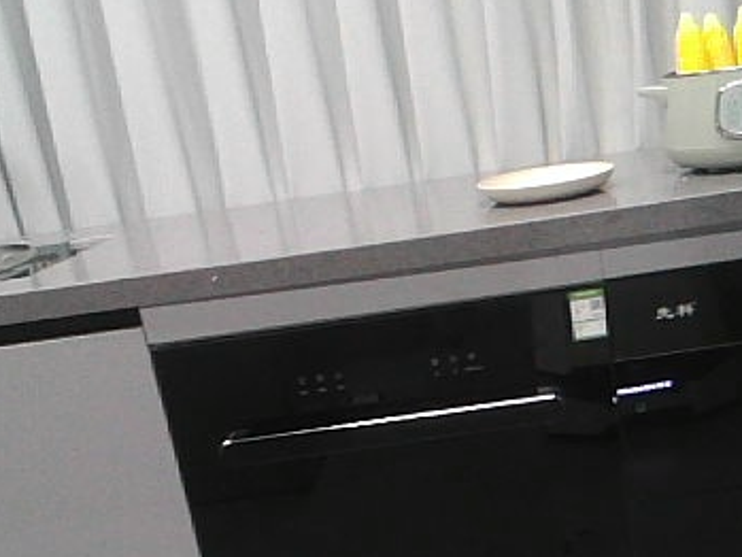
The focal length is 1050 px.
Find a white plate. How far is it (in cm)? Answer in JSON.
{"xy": [534, 188], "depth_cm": 138.8}
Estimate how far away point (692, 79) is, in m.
1.392
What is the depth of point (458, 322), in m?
1.341
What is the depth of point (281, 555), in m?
1.427
